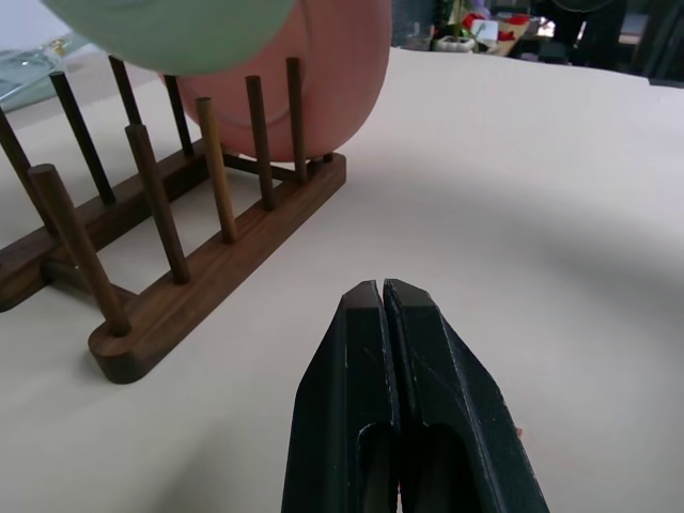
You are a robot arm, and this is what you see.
Operator: At what distance from the camera does the point at (466,383) appear? I need it in cm.
Robot: 6.7 centimetres
Operator: how far the point at (451,31) from the point at (466,383)
I need it in cm.
Robot: 122.1 centimetres
Operator: Depth of the point at (451,31) minus depth of the point at (162,315)? I need it in cm.
Robot: 90.2 centimetres
